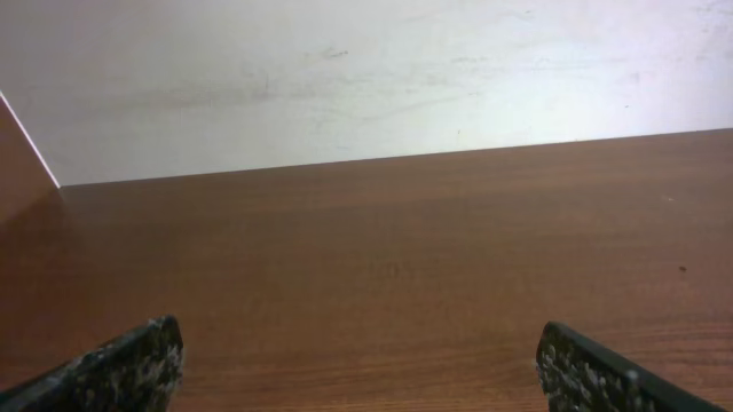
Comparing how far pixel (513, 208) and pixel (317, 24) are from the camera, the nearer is pixel (513, 208).
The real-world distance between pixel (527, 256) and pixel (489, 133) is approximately 11.4 in.
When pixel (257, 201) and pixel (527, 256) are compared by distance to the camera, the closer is pixel (527, 256).
